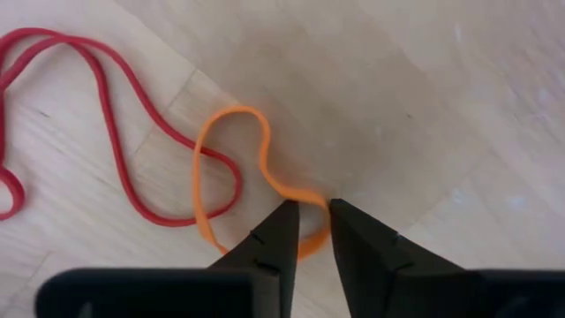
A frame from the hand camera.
the spot at pixel (284, 296) camera depth: 0.07m
viewer distance to the spot at pixel (146, 132): 0.10m
the spot at pixel (240, 258) z-depth: 0.06m
point-to-point distance the spot at pixel (10, 119)–the spot at pixel (217, 187): 0.07m
dist the spot at pixel (42, 207) to the spot at pixel (240, 258): 0.09m
the spot at pixel (42, 36) distance from viewpoint: 0.09m
straight-line distance the spot at pixel (42, 36) to the spot at pixel (284, 296): 0.10m
viewer distance to the spot at pixel (42, 207): 0.10m
